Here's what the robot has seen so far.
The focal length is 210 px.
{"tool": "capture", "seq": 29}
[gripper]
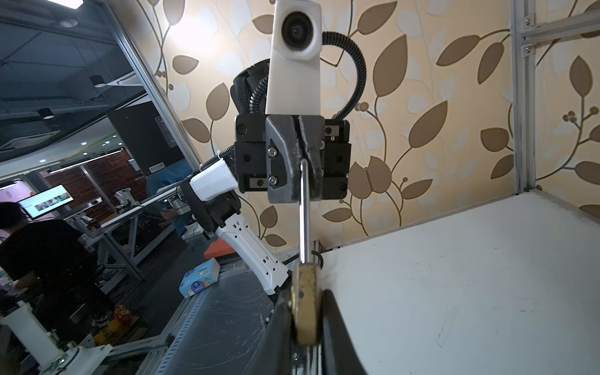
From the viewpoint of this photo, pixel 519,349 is 15 inches away.
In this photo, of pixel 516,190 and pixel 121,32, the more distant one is pixel 516,190.
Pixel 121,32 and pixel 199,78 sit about 9 inches from each other.
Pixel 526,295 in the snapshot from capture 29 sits 17 inches from the camera.
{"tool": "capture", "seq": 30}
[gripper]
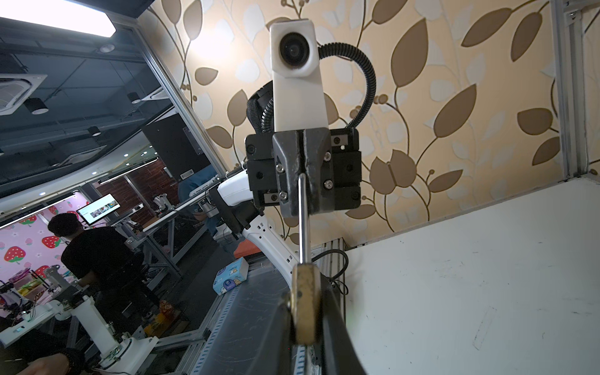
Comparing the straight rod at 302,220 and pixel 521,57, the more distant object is pixel 521,57.
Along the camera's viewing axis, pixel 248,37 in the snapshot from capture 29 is 24 inches out.
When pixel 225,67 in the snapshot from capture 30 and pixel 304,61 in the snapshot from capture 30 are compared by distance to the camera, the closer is pixel 304,61 in the snapshot from capture 30.
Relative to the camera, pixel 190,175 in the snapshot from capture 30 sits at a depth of 35 inches.
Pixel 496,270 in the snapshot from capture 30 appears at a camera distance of 19 inches.
